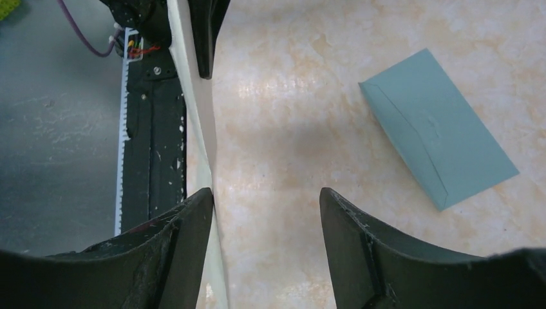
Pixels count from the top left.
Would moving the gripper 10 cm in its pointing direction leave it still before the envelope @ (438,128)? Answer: Yes.
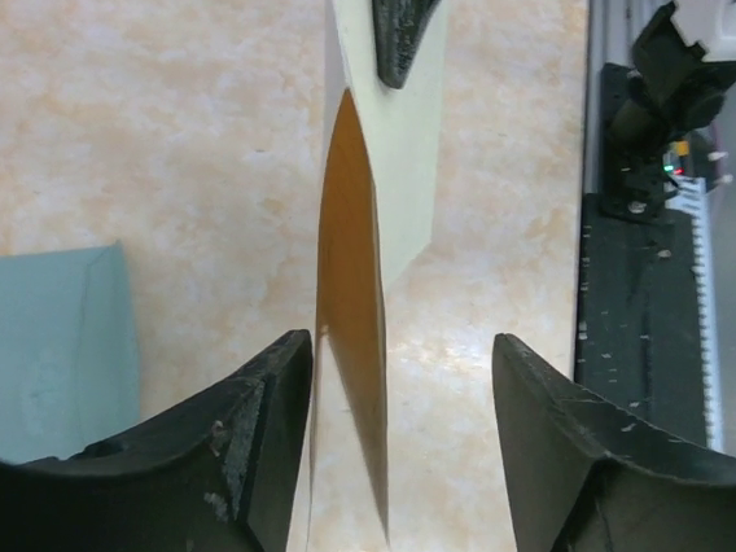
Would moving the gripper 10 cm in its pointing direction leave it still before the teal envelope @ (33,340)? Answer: Yes.
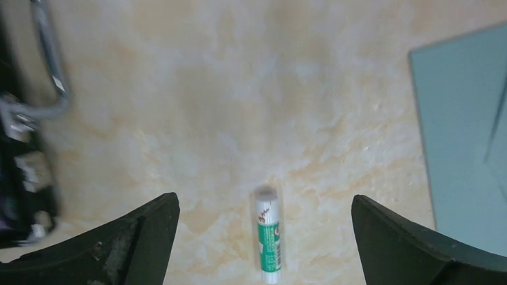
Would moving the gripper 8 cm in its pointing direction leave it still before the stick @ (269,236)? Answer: No.
